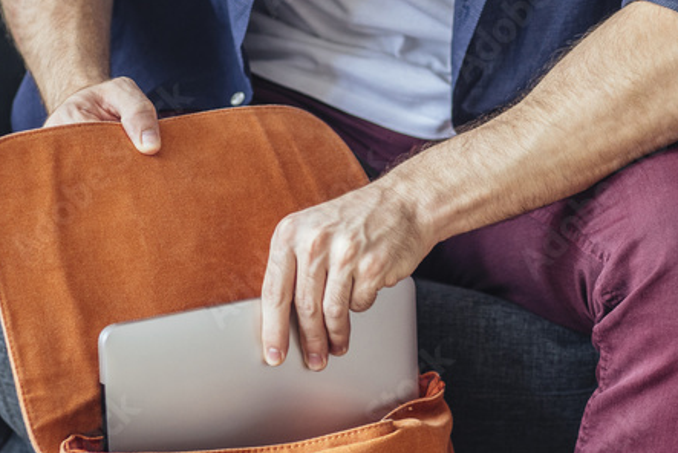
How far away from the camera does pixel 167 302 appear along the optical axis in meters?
0.87

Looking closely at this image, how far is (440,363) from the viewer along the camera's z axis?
99cm

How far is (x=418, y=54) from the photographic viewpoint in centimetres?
115

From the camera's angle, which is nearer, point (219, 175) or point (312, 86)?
point (219, 175)

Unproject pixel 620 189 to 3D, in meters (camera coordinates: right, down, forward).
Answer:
(0.21, -0.03, 0.96)

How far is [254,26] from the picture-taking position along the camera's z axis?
1.18 metres

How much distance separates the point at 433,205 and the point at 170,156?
19 centimetres

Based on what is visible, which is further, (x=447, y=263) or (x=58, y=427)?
(x=447, y=263)

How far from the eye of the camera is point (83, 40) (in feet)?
3.54

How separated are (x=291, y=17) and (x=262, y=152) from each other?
279 millimetres

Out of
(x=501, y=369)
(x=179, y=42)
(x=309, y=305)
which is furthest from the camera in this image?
(x=179, y=42)

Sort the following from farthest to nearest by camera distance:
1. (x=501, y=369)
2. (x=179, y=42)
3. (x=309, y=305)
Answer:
(x=179, y=42), (x=501, y=369), (x=309, y=305)

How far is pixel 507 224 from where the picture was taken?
1041 millimetres

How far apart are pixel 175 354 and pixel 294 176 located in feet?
0.65

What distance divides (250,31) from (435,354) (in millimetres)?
368

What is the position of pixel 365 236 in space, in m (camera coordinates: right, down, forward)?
(0.02, 0.01, 0.84)

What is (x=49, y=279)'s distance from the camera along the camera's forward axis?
0.84 m

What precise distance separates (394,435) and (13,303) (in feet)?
0.84

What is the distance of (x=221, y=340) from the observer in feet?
2.61

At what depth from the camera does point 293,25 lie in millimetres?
1172

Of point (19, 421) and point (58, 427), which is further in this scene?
point (19, 421)

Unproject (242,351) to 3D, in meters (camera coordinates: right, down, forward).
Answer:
(-0.06, 0.08, 0.81)

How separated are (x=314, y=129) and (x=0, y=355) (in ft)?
0.99
